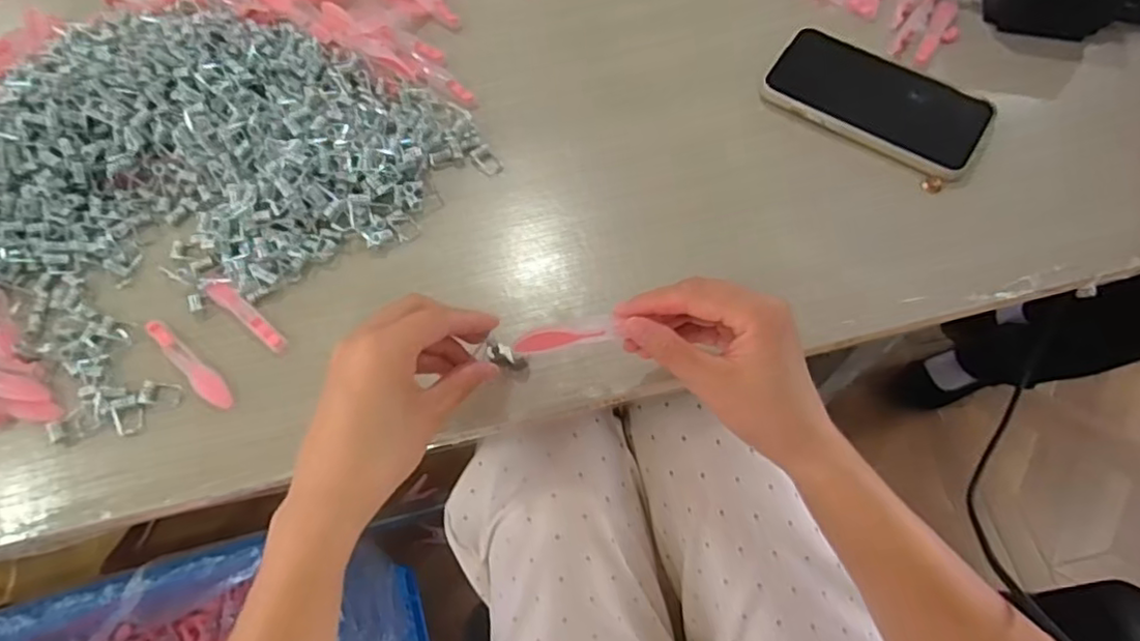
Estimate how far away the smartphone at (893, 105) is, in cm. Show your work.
Opposite edges: (779, 54), (980, 147)
Actual size across the line of sight ≈ 14.8 cm
Apparent size = √((980 − 779)² + (147 − 54)²) = 221 px
Focal length ≈ 650 px
Depth = focal length × actual size / apparent size = 650 × 14.8 / 221 = 43.5 cm
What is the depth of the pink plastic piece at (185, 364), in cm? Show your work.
Opposite edges: (150, 321), (230, 408)
Actual size across the line of sight ≈ 7.4 cm
Apparent size = √((230 − 150)² + (408 − 321)²) = 118 px
Depth = focal length × actual size / apparent size = 650 × 7.4 / 118 = 40.8 cm
